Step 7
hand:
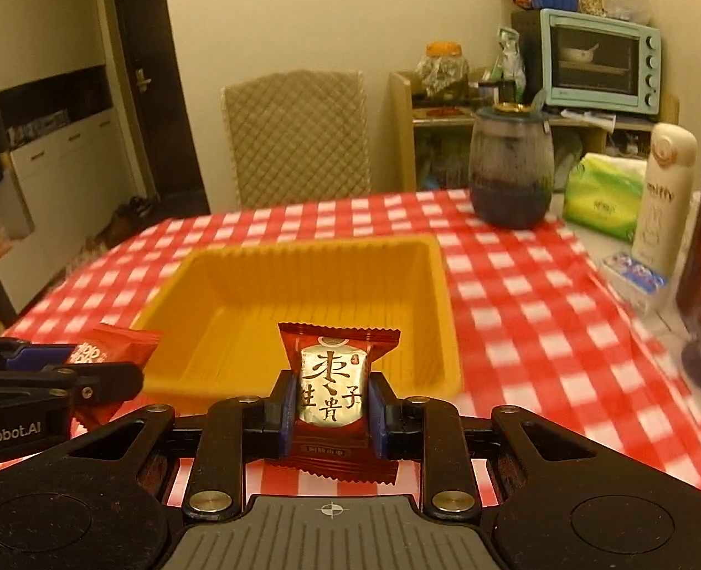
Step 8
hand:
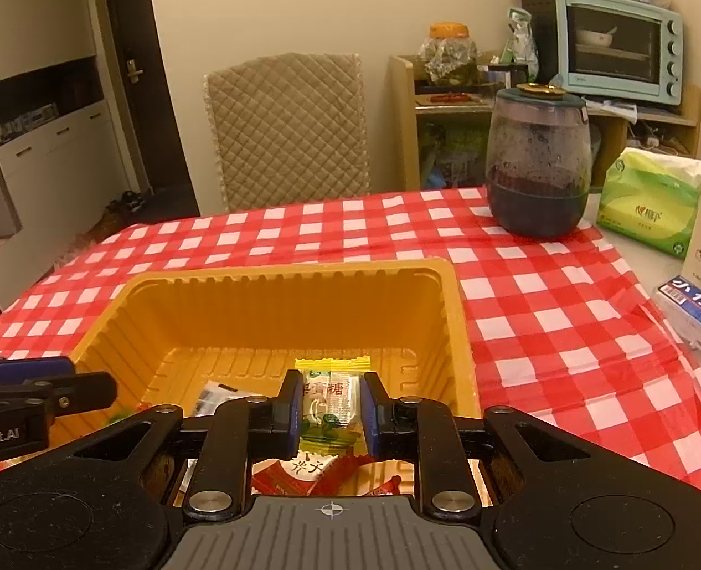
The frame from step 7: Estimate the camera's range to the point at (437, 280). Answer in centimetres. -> 34.7 cm
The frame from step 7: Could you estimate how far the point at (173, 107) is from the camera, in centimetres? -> 275.1 cm
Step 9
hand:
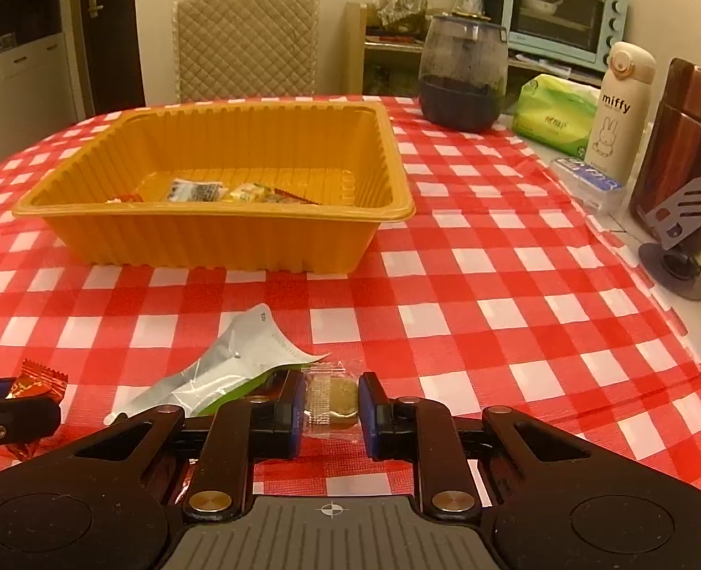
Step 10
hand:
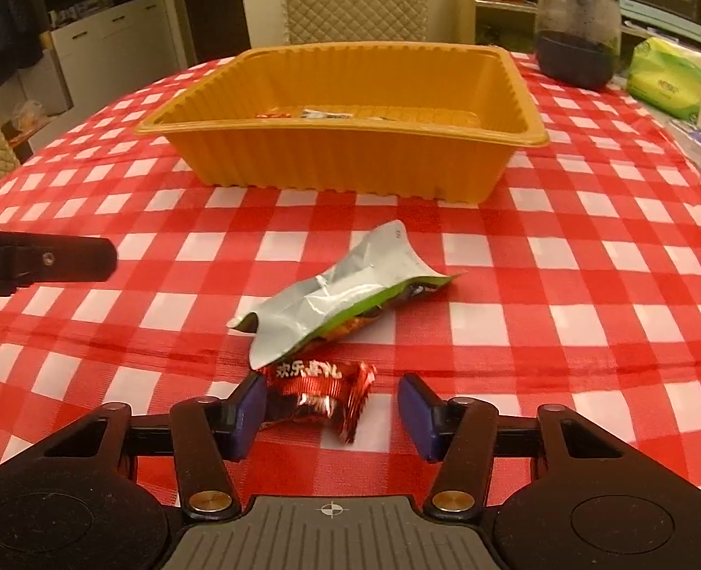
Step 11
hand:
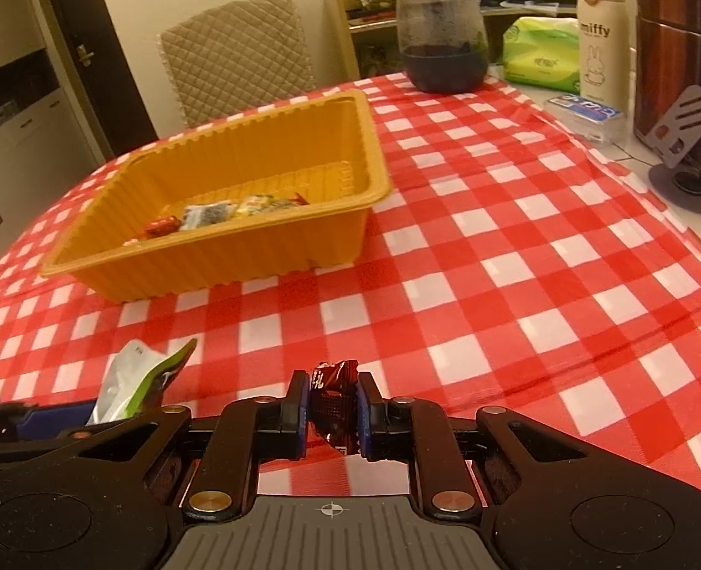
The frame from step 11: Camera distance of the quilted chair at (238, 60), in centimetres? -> 105.3 cm
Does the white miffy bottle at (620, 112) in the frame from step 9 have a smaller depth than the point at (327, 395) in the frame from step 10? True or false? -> false
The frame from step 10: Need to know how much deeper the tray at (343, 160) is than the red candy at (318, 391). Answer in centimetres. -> 9.8 cm
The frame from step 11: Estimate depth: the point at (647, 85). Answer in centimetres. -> 30.9 cm
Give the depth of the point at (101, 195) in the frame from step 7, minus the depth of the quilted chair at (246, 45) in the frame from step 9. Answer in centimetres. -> 146.7 cm
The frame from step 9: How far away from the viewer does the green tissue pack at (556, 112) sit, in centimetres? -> 51.4 cm
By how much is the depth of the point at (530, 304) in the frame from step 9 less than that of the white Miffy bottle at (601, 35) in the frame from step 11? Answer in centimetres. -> 7.5 cm
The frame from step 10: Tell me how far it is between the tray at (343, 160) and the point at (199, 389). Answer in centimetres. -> 16.2 cm
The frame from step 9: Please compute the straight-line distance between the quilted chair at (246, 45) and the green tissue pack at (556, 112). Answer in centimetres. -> 89.9 cm
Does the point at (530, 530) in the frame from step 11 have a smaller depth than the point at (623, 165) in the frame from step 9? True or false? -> true
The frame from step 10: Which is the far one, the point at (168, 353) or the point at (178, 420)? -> the point at (168, 353)
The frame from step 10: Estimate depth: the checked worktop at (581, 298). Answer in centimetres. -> 20.1 cm
